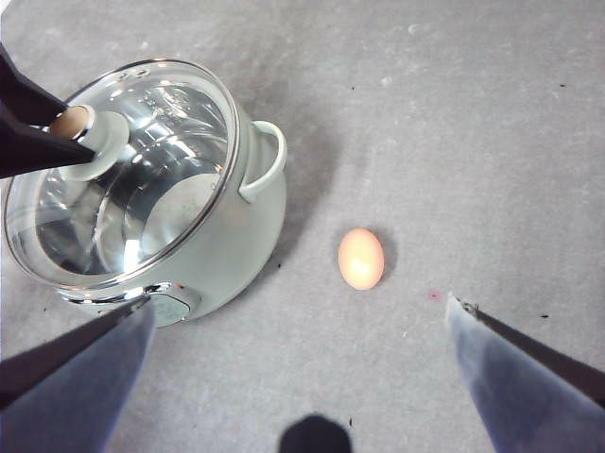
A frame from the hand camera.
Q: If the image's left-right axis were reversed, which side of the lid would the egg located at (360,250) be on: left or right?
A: left
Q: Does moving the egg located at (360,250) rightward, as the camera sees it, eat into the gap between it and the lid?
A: no
